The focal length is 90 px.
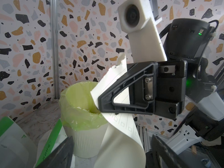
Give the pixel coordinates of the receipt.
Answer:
(118, 138)

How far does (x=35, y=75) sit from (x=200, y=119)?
873 millimetres

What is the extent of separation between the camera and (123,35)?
0.589 metres

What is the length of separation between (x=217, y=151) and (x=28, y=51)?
1465mm

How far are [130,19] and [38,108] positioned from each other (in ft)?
2.660

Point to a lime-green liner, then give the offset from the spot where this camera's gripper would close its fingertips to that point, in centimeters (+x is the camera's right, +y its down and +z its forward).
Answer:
(79, 116), offset (-11.7, 5.3, 23.5)

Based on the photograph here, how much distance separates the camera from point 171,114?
4.46 inches

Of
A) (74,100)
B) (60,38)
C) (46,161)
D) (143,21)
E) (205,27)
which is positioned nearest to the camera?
(46,161)

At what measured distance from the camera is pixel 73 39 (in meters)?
0.649

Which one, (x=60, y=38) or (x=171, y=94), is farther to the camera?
(x=60, y=38)

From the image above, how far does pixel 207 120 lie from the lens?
1.086 feet

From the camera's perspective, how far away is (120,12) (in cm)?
12.1

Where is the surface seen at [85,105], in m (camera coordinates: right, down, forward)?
(-0.166, 0.127, 0.583)

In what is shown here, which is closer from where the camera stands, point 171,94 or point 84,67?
point 171,94

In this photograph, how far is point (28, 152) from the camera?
0.321 metres

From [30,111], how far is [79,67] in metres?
0.424

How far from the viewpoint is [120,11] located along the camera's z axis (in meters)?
0.121

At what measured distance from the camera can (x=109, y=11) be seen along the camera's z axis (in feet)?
1.849

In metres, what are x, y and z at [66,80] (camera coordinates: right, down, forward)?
(-0.367, -0.022, 0.767)
